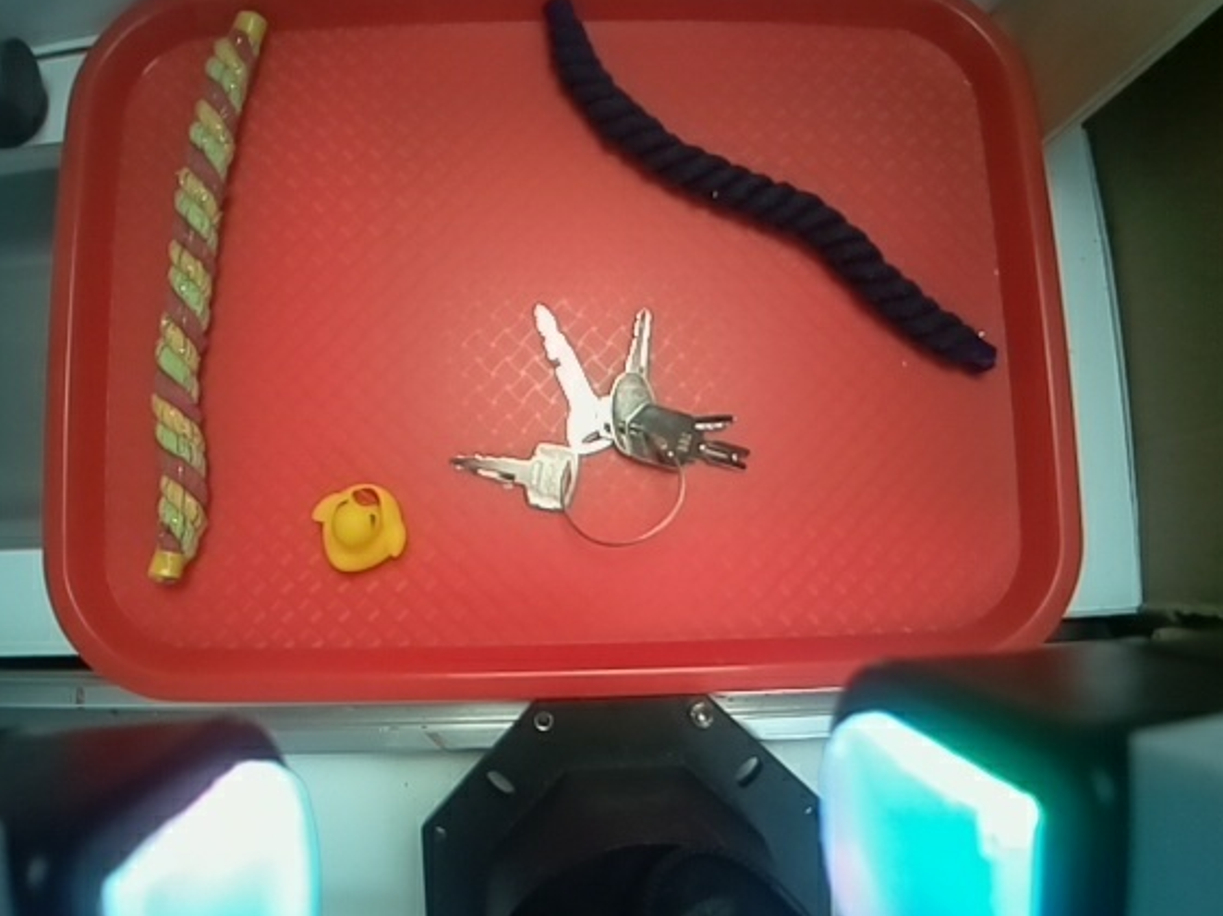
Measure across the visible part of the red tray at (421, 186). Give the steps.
Real size ≈ 41.2 cm
Opposite edges: (53, 339), (1062, 339)
Size in the image = 1062 − 53 = 1009 px
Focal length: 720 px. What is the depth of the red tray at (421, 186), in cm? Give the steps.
Distance from the camera = focal length × real size ÷ size in the image = 720 × 41.2 ÷ 1009 = 29.4 cm
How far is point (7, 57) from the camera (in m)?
0.28
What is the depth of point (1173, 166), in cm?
26.1
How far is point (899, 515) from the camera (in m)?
0.29
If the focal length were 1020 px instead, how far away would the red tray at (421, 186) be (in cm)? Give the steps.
Distance from the camera = focal length × real size ÷ size in the image = 1020 × 41.2 ÷ 1009 = 41.6 cm
